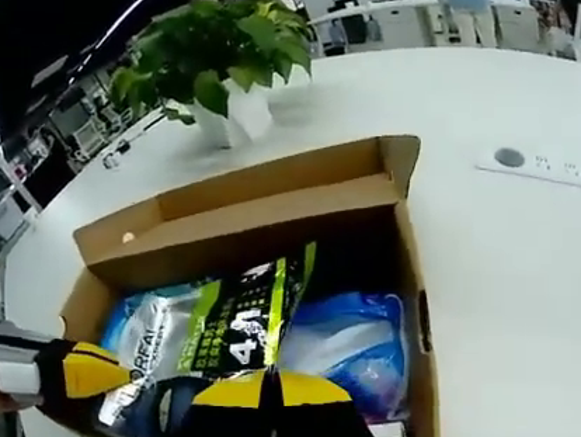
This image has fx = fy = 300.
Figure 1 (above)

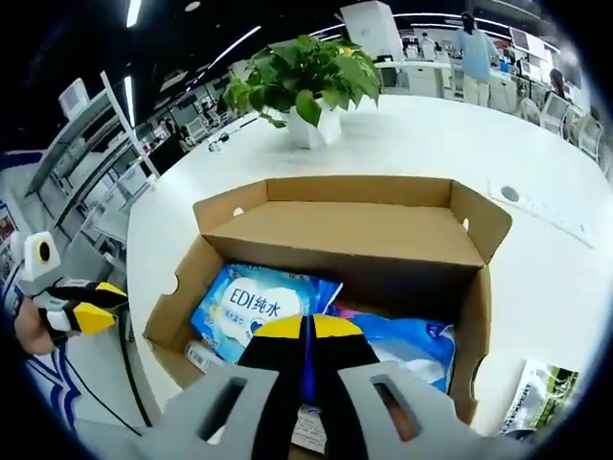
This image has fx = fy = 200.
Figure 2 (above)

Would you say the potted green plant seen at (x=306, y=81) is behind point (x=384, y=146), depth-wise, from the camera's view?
No.
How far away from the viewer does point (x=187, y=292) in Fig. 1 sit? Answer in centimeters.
20.4
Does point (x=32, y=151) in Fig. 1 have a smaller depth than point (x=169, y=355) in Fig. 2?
No.
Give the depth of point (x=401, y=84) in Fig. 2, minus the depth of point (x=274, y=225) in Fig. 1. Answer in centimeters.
284.9
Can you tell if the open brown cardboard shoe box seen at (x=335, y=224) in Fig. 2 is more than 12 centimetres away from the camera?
Yes.
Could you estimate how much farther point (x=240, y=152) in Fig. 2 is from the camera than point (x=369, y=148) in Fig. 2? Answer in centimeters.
27.1
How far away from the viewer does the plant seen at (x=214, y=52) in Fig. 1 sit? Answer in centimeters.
39.8
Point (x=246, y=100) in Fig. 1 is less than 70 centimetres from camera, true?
Yes.
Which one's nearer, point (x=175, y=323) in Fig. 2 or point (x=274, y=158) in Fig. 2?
point (x=175, y=323) in Fig. 2
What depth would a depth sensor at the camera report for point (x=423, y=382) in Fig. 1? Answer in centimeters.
10.0
